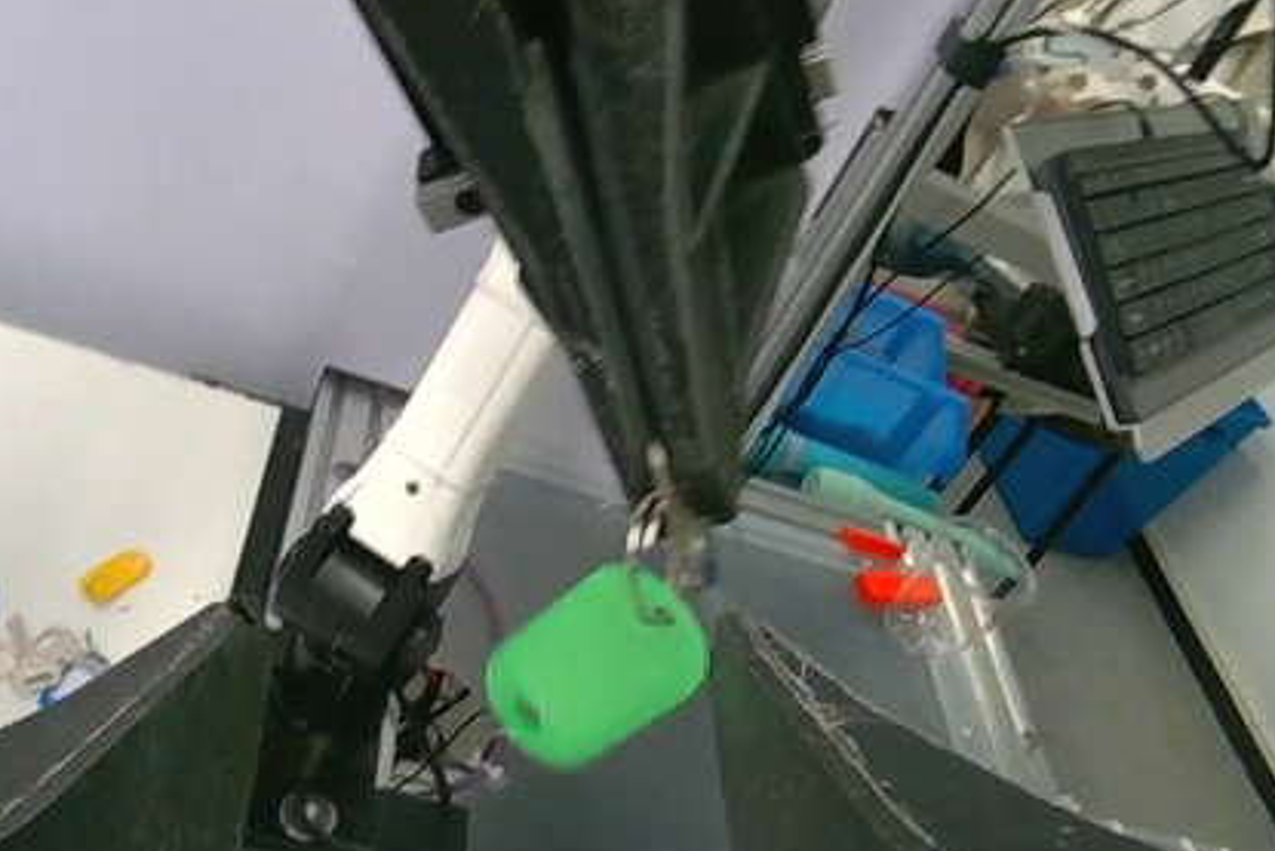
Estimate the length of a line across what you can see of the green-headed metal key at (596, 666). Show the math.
True span ≈ 2.2 cm
Opposite edges: (551, 606), (643, 729)
Span in pixels = √((643 − 551)² + (729 − 606)²) = 154 px
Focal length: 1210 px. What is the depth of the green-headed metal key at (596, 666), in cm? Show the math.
Depth = focal length × true span / span in pixels = 1210 × 2.2 / 154 = 17.3 cm
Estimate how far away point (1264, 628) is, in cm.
238.7
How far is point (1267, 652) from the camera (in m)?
2.366
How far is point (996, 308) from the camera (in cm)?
143.7
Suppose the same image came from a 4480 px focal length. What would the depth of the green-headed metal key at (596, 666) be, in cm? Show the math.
Depth = focal length × true span / span in pixels = 4480 × 2.2 / 154 = 64.0 cm
